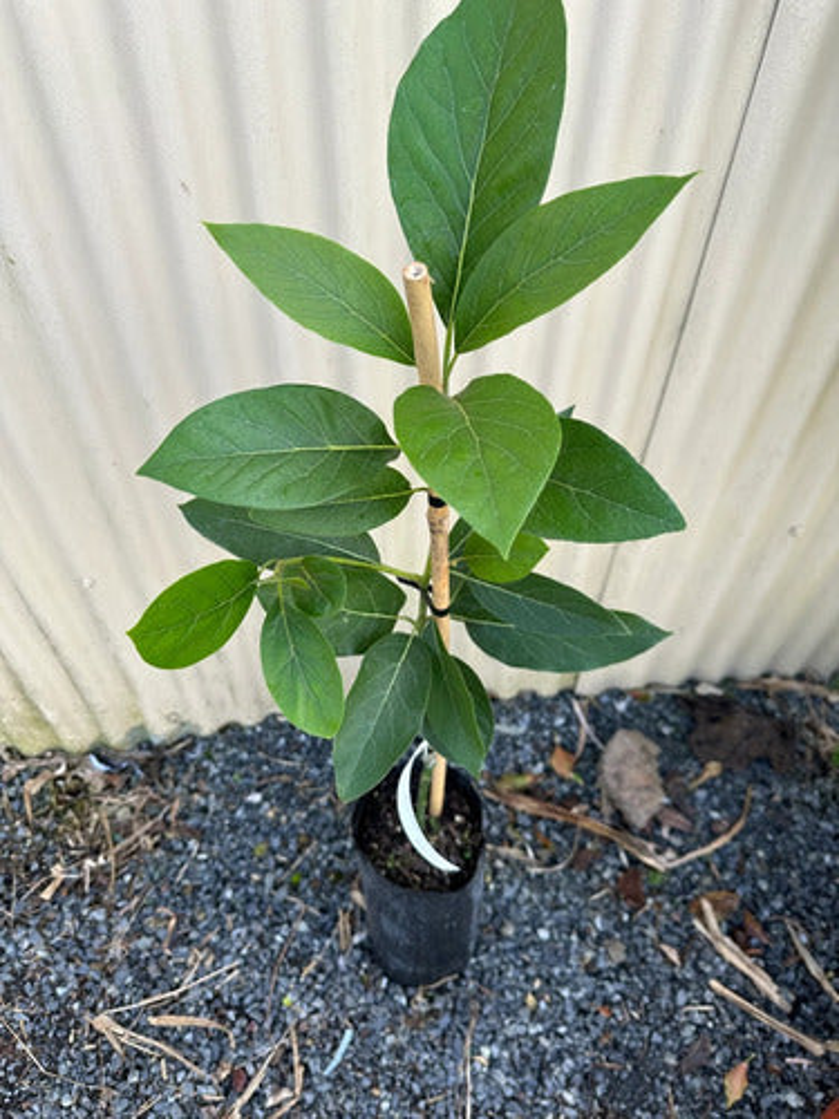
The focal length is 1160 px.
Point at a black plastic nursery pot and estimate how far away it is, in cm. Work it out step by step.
Position in the image: (421, 891)
Endpoints: (397, 770), (421, 983)
Apparent size = sqrt((421 - 397)^2 + (983 - 770)^2) = 214 px
True size ≈ 20.9 cm
Depth = focal length * true size / apparent size = 1160 * 20.9 / 214 = 113.3 cm
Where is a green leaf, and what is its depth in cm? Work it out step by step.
Position in the image: (274, 448)
Endpoints: (144, 464), (390, 439)
Apparent size = sqrt((390 - 144)^2 + (464 - 439)^2) = 247 px
True size ≈ 15.8 cm
Depth = focal length * true size / apparent size = 1160 * 15.8 / 247 = 74.2 cm
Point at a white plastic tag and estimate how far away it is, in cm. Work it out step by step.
Position in the image: (412, 820)
Endpoints: (403, 768), (437, 869)
Apparent size = sqrt((437 - 403)^2 + (869 - 768)^2) = 107 px
True size ≈ 9.2 cm
Depth = focal length * true size / apparent size = 1160 * 9.2 / 107 = 99.7 cm
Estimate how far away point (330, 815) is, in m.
1.333
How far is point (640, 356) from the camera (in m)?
1.092
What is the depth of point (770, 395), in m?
1.133
